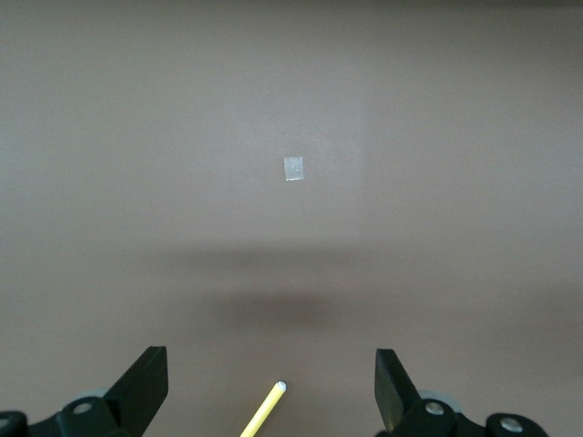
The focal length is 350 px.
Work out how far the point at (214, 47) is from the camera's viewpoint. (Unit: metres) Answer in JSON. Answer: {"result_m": 0.445}
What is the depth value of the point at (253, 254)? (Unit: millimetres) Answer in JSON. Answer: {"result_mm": 473}
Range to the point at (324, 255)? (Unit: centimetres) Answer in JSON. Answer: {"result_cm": 47.6}
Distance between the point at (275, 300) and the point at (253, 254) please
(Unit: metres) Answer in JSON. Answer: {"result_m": 0.070}
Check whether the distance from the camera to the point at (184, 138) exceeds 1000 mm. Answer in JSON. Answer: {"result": false}
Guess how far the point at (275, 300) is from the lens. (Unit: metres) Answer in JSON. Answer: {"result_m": 0.480}
